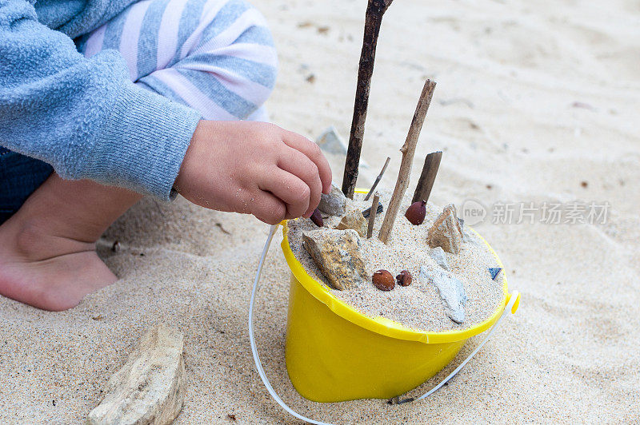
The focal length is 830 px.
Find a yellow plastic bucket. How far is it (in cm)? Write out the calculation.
Position in the image: (360, 343)
Edge pixels: (286, 335), (514, 311)
Apparent size = √((514 - 286)² + (335 - 311)²) = 229 px
Actual size ≈ 15.4 cm
Distance from the camera = focal length · actual size / apparent size = 830 · 15.4 / 229 = 55.8 cm
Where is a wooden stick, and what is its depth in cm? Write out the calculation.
Position in the image: (406, 160)
Edge pixels: (382, 241), (429, 80)
Apparent size = √((429 - 382)² + (241 - 80)²) = 168 px
Actual size ≈ 11.3 cm
Distance from the camera = focal length · actual size / apparent size = 830 · 11.3 / 168 = 55.8 cm
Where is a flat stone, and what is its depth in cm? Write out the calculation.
Position in the image: (337, 256)
Edge pixels: (313, 230), (362, 283)
Apparent size = √((362 - 313)² + (283 - 230)²) = 72 px
Actual size ≈ 4.7 cm
Distance from the camera = focal length · actual size / apparent size = 830 · 4.7 / 72 = 54.2 cm
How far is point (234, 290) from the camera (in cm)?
65.7
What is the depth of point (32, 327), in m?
0.589
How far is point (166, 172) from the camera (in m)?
0.535
